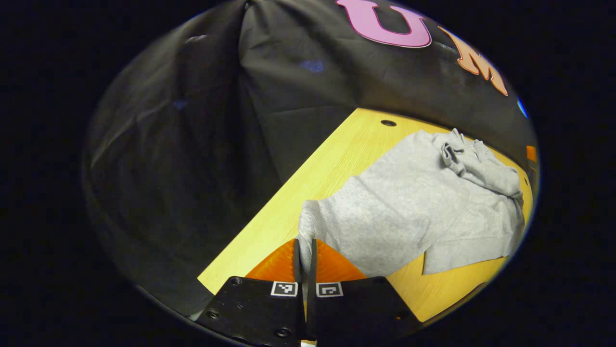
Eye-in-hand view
### Distance from camera to the spot at [363, 161] minus distance to the spot at [404, 206]: what is it? [cm]
I'd say 11 cm.

### Distance from camera to the spot at [352, 137] minus distance to the spot at [345, 279]: what is it? [cm]
I'd say 30 cm.

### Distance from camera to the spot at [211, 170] minus distance to the spot at [331, 251]: what is it? [cm]
I'd say 31 cm.

### Estimate the camera's range to the spot at [388, 202]. [cm]
Around 20 cm.

### For the log: distance between the spot at [331, 251] and the spot at [404, 206]? [cm]
It comes to 14 cm.

### Please determine how far apart the spot at [345, 279] and the spot at [352, 137] are. [cm]
Estimated: 37 cm.

